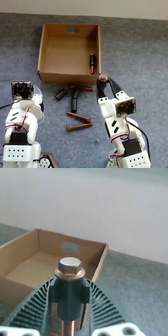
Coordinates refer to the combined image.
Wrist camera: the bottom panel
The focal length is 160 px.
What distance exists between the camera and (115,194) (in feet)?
1.32

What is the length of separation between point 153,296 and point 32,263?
0.26 meters

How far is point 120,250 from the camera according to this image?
0.46 meters

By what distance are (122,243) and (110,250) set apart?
0.04m

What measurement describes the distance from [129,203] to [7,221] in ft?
1.35

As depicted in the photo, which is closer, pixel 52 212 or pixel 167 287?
pixel 167 287

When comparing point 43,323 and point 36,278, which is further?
point 36,278

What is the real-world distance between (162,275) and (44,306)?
0.36 meters

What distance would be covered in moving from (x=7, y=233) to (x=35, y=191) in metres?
0.16

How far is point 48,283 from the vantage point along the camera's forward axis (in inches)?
4.48

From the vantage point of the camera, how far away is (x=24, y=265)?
35.3cm

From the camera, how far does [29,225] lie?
21.00 inches

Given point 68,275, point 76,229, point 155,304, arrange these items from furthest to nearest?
1. point 76,229
2. point 155,304
3. point 68,275

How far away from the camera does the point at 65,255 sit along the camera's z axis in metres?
0.39

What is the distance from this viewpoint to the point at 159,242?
41.8 centimetres

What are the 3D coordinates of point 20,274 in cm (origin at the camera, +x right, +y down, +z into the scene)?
(-13.0, 4.6, 32.6)

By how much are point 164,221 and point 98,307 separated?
372 millimetres

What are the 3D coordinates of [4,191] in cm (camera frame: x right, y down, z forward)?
(-25.4, -19.4, 51.0)

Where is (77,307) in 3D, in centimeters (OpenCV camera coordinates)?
(-0.4, 4.0, 11.6)

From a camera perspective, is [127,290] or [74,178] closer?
[127,290]

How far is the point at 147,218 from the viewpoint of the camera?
1.324 ft

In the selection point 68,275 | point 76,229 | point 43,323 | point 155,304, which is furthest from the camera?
point 76,229

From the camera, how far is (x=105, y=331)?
0.238 ft
